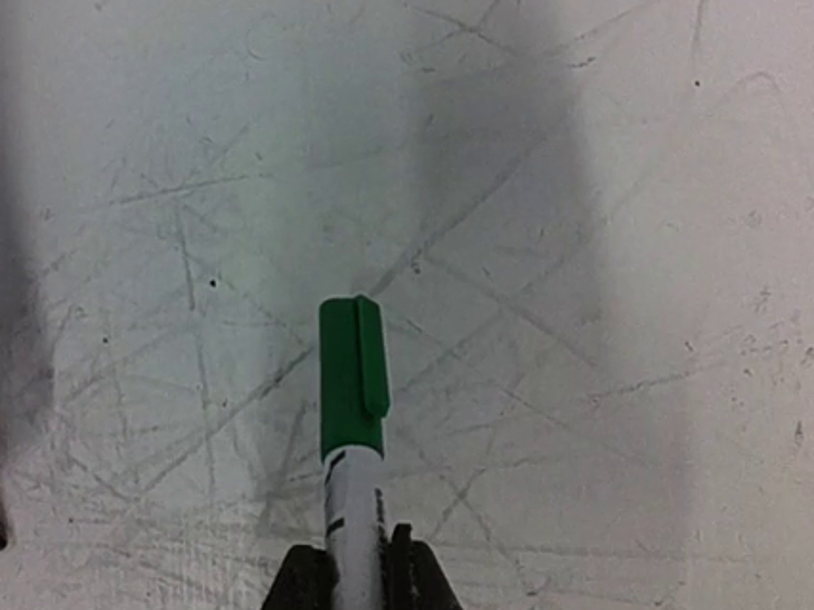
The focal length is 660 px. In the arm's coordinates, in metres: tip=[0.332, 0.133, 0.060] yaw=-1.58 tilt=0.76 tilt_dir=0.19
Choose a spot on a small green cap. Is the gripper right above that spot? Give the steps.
Small green cap: pixel (350, 324)
Going straight down, the gripper lands at: (368, 570)
Offset right in the picture ≈ -0.007 m
Offset up in the picture ≈ 0.043 m
Picture right, in the arm's axes = (cos(yaw), sin(yaw)) = (cos(-1.58), sin(-1.58)) = (-0.009, -1.000)
Picture up, in the arm's axes = (-sin(yaw), cos(yaw)) = (1.000, -0.009)
Move = offset right × picture right + offset up × picture up = -0.007 × (-0.009, -1.000) + 0.043 × (1.000, -0.009) = (0.043, 0.007) m
Goal = tip + move = (0.332, 0.133) + (0.043, 0.007) = (0.375, 0.140) m
Length of the move = √(0.043² + 0.007²) = 0.044 m
Lined up (within 0.02 m)? 0.044 ≥ 0.02, so no
